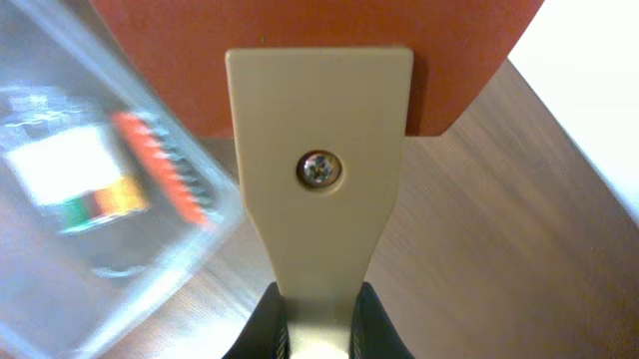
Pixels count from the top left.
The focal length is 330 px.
What's the range from the camera to the spot at pixel (468,243), in m?
Answer:
0.391
Using depth, how far is the spot at pixel (468,243) from the spot at pixel (275,190), in m?
Answer:
0.385
Which of the two, the spot at pixel (275,190) or the spot at pixel (127,338), is further from the camera?
Answer:
spot at pixel (127,338)
distance from camera to the spot at pixel (192,265), in m?
Answer:
0.335
Need depth of the spot at pixel (493,132) from the camera. [m]
Answer:
0.384
how far away is the spot at pixel (615,147) from the camera in this shot
[m]
Answer:
0.365
